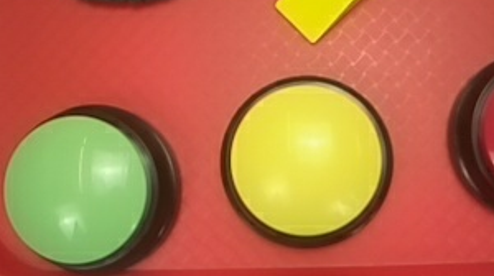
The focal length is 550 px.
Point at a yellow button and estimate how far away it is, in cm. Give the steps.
Location: (305, 163)
Edge pixels: (248, 103), (364, 220)
Span in the image = sqrt((364 - 248)**2 + (220 - 103)**2) = 165 px
True span ~ 7.8 cm
Depth = focal length * true span / span in the image = 550 * 7.8 / 165 = 26.0 cm
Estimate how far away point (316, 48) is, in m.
0.289
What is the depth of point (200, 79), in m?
0.288
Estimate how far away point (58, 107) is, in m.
0.288
